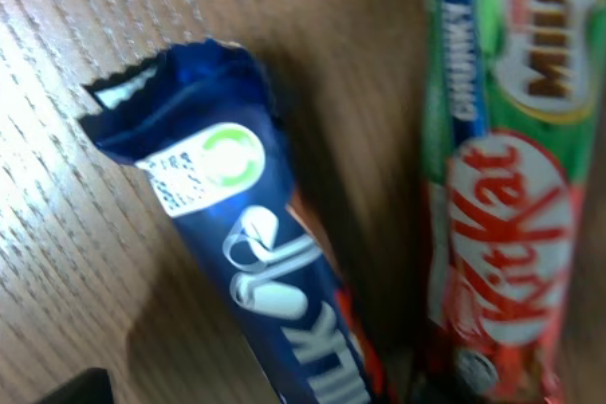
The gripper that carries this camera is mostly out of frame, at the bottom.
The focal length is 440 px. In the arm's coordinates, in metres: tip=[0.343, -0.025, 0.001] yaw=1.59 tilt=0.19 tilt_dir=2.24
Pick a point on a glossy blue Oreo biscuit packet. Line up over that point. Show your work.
Glossy blue Oreo biscuit packet: pixel (185, 124)
Where the gripper would land: (249, 352)
Offset right in the image ≈ -0.013 m
Offset up in the image ≈ 0.057 m
Image right, in the arm's axes = (cos(yaw), sin(yaw)) = (cos(1.59), sin(1.59)) = (-0.019, 1.000)
Image up, in the arm's axes = (-sin(yaw), cos(yaw)) = (-1.000, -0.019)
Move = offset right · image right + offset up · image up = -0.013 · (-0.019, 1.000) + 0.057 · (-1.000, -0.019) = (-0.057, -0.014) m
Target = tip + move = (0.343, -0.025) + (-0.057, -0.014) = (0.286, -0.039) m
Distance to move = √((-0.057)² + (-0.014)²) = 0.059 m
Lined up before moving (within 0.02 m)? 0.059 ≥ 0.02, so no
